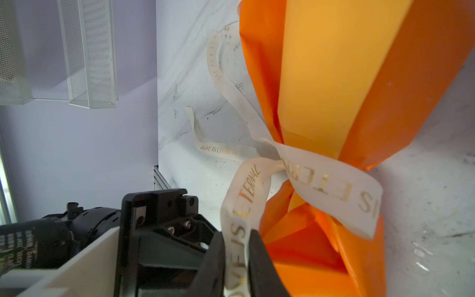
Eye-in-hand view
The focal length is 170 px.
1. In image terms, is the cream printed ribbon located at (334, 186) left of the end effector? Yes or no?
No.
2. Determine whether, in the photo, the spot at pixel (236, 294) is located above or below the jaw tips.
Below.
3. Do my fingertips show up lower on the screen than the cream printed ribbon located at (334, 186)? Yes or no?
Yes.
